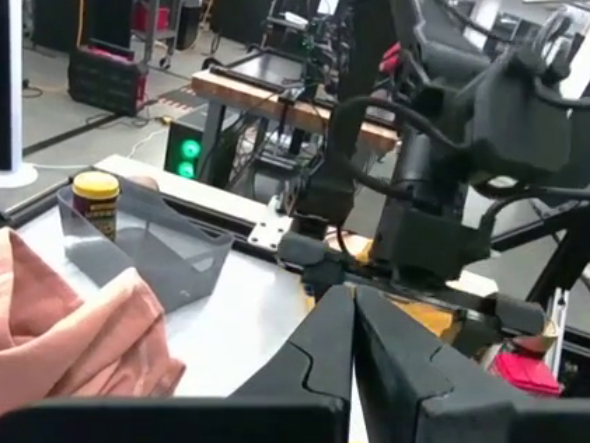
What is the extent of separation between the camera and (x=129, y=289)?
1.317 feet

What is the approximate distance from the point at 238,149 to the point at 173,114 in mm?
1722

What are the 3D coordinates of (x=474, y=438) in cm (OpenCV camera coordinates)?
(1.8, 2.2, 4.4)

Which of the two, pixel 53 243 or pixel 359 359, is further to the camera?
pixel 53 243

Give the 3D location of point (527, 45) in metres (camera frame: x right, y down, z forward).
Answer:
(0.138, -0.104, 0.263)

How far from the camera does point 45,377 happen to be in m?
0.321

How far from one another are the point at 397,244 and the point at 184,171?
2141 millimetres

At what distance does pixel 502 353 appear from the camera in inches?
20.10

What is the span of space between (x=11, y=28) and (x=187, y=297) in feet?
6.883

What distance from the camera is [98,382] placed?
36.0cm

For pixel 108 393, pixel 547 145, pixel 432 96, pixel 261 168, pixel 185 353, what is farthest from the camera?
pixel 261 168

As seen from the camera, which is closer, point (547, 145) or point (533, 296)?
point (547, 145)

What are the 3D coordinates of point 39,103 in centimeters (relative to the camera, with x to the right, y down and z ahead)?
(-189.0, -87.8, 344.3)

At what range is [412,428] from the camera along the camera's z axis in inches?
2.44

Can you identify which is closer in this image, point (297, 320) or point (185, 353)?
point (185, 353)

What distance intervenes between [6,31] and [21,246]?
2.127 m

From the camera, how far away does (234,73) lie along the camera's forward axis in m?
1.867

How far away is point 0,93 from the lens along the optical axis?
217.2 cm

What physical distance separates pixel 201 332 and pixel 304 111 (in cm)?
129.3

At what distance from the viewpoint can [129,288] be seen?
40.2 cm

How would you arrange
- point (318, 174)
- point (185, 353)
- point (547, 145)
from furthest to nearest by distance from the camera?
point (318, 174)
point (185, 353)
point (547, 145)

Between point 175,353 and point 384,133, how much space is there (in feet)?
4.277

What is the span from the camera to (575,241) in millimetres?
605
